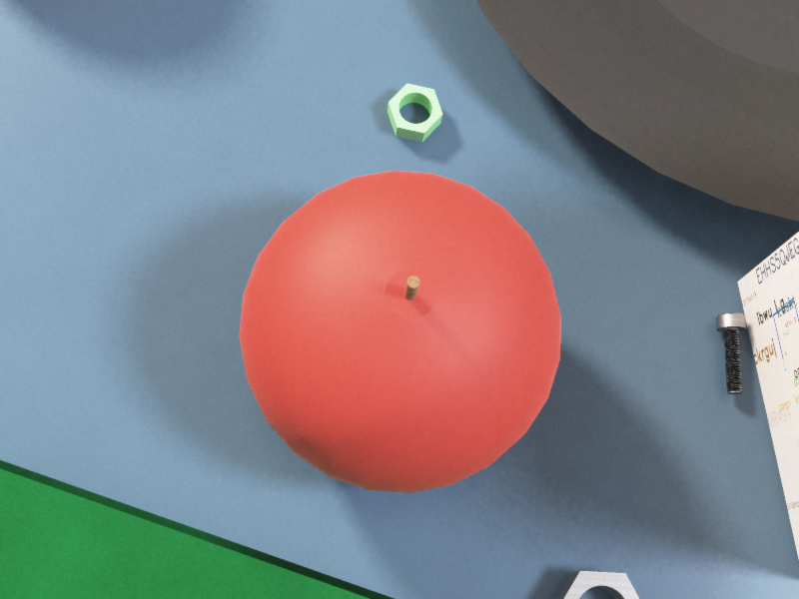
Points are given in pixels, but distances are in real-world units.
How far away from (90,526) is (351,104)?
0.130 metres

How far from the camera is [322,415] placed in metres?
0.266

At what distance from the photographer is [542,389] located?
278mm

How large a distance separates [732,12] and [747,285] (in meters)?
0.080

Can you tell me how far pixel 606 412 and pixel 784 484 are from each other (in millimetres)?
48

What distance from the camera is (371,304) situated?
26.1cm

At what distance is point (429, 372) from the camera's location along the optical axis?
26.0cm

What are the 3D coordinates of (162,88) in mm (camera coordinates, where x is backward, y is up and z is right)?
(-342, 57, -64)

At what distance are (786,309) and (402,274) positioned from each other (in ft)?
0.339

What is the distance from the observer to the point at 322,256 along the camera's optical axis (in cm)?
26.7

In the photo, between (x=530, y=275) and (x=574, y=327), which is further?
(x=574, y=327)

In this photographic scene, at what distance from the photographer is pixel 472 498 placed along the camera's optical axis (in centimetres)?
31.9

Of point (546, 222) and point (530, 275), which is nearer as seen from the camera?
point (530, 275)

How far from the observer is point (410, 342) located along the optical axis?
0.851 ft

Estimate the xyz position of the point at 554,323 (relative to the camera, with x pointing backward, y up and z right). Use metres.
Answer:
(-0.281, -0.005, 0.034)

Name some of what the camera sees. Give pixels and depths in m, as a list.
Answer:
- nut (419,98): 0.342 m

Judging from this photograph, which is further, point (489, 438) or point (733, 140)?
point (733, 140)

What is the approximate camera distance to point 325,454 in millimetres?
274
